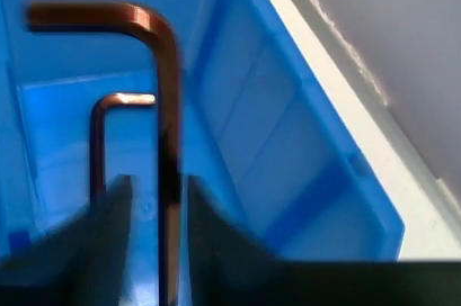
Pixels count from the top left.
### I need the distance between the fingertips and the blue bin tray near (311,187).
Options: 26 centimetres | 41 centimetres | 10 centimetres | 16 centimetres
10 centimetres

